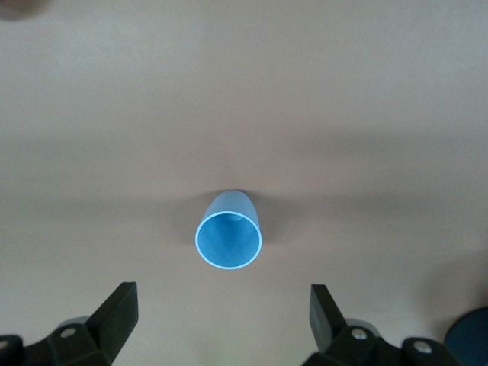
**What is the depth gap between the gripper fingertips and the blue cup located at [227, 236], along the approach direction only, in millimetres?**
245

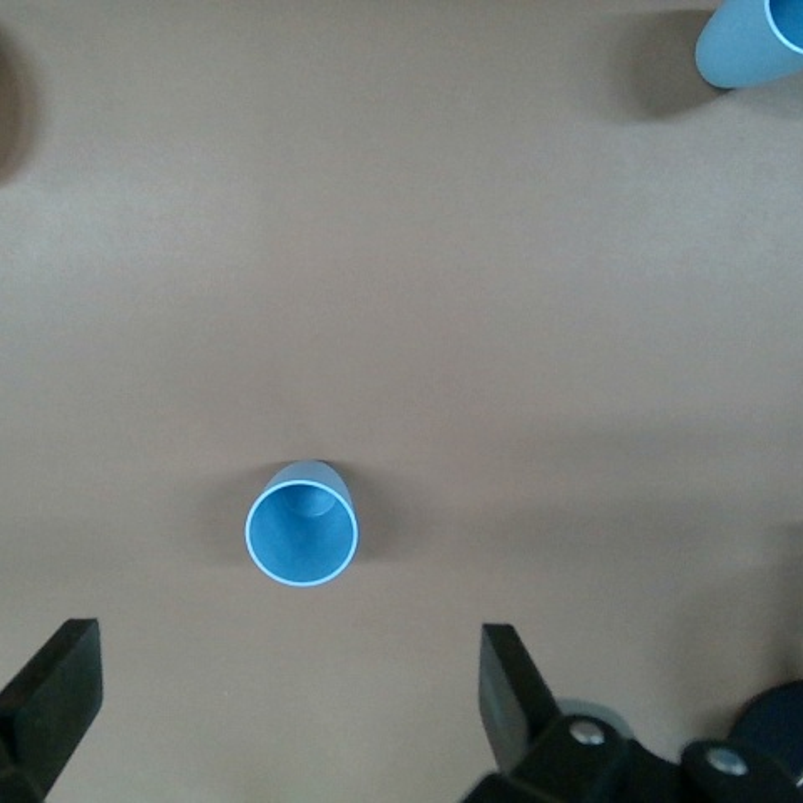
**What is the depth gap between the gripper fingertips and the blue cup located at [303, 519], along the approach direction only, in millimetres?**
375

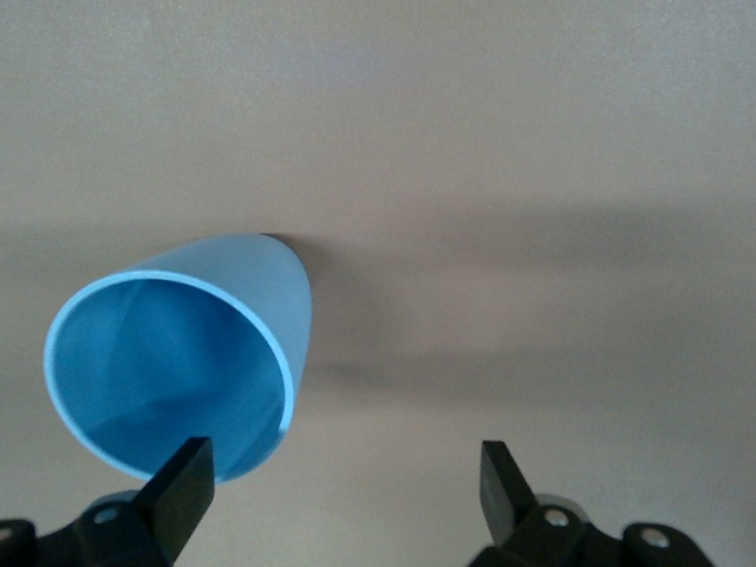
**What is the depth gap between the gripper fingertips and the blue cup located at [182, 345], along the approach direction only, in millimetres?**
48

